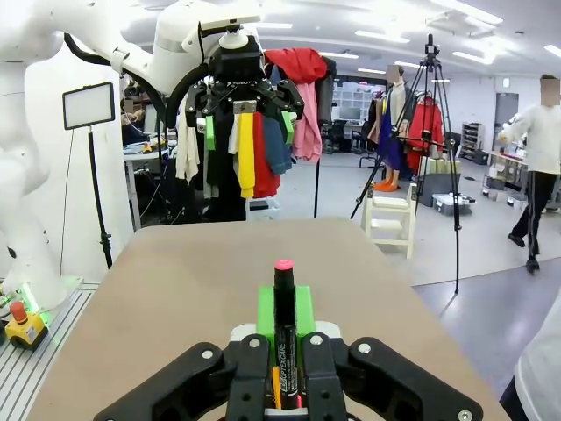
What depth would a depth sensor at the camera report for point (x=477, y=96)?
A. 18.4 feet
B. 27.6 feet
A

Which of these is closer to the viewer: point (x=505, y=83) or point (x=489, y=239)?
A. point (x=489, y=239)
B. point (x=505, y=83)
A

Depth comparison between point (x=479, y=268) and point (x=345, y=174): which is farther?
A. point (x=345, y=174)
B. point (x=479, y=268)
A

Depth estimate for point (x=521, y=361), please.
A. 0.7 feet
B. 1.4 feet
B

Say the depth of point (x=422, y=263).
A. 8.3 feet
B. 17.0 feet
A

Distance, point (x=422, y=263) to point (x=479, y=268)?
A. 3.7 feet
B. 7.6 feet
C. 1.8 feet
C

